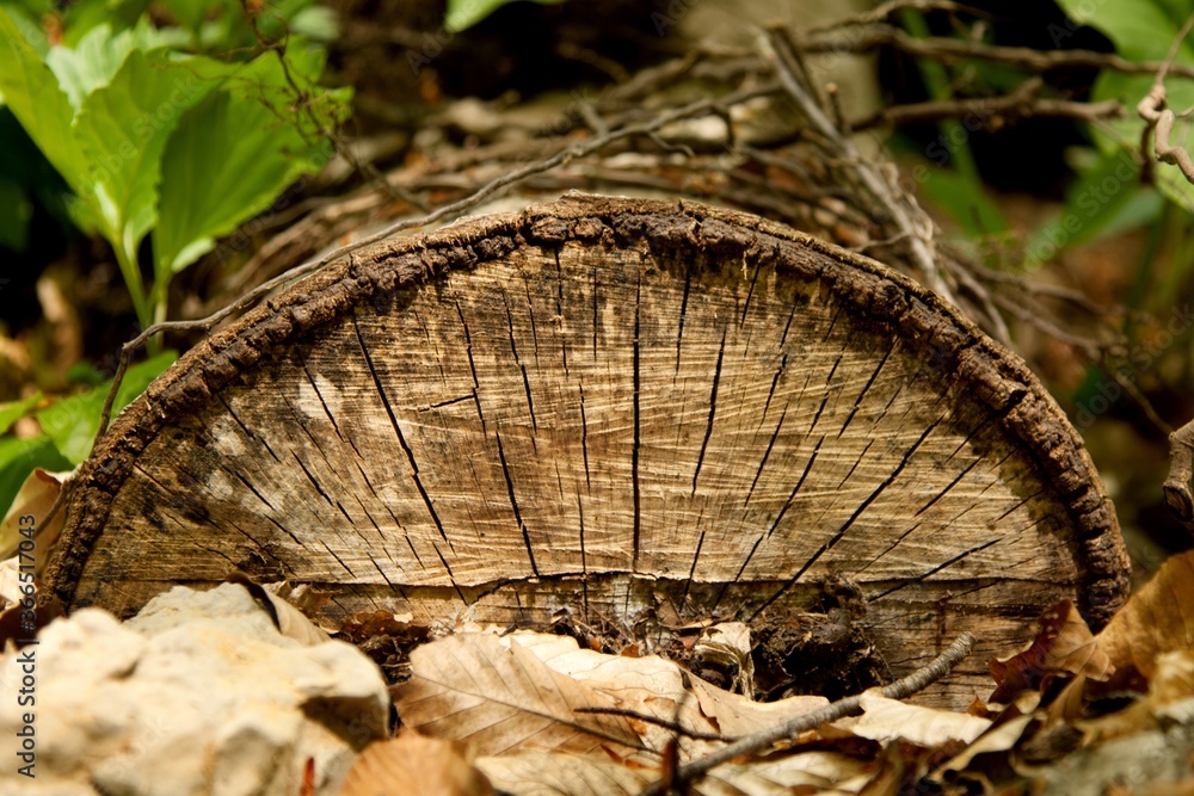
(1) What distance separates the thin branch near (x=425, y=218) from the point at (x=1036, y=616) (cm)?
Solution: 19.2 cm
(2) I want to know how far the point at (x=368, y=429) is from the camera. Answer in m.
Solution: 0.300 m
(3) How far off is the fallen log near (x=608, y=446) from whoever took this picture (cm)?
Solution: 30.5 cm
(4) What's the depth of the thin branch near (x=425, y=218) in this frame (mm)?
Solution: 328 mm
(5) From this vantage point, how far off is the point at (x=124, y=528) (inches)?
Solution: 12.0 in
